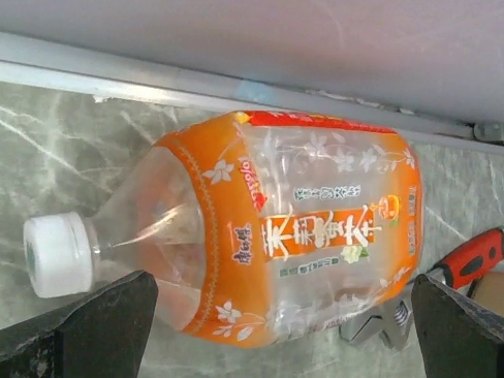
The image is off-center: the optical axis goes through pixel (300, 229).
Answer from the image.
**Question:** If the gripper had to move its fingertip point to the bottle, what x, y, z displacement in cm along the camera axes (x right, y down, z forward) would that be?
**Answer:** (-0.9, -2.5, 3.2)

